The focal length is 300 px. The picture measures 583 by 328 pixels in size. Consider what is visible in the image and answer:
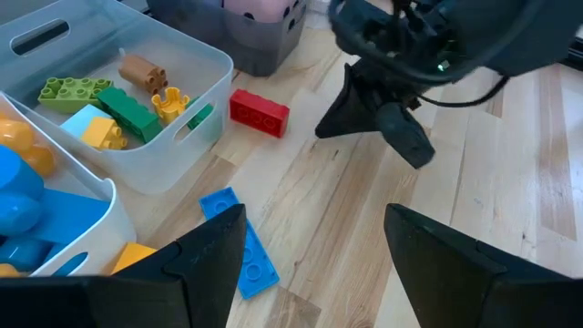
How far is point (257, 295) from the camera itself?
0.244m

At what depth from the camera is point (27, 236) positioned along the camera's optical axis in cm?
21.0

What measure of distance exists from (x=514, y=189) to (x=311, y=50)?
323 millimetres

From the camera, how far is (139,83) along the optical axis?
327mm

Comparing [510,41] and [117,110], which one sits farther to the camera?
[117,110]

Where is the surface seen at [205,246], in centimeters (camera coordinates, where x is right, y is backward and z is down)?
(-2.1, -7.1, 1.9)

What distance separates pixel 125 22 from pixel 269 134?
20.2cm

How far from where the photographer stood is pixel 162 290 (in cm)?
5.0

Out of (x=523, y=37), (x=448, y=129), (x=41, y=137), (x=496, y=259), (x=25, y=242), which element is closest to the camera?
(x=496, y=259)

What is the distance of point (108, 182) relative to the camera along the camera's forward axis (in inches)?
7.83

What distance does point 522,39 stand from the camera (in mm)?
171

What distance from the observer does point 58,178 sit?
0.885ft

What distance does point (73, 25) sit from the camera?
0.310m

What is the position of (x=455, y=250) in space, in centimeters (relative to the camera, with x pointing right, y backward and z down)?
(3.8, -6.9, 2.0)

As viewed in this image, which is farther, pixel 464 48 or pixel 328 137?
pixel 328 137
